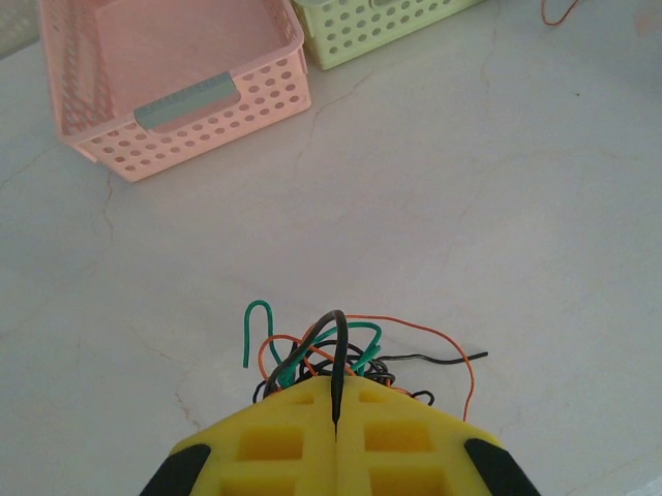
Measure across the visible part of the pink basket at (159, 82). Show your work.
True span ≈ 21.2 cm
Edge pixels: (51, 90), (308, 90)
Span in pixels = 308 - 51 = 257 px
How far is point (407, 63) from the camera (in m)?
0.39
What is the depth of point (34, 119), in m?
0.44
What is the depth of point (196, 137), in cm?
35.7
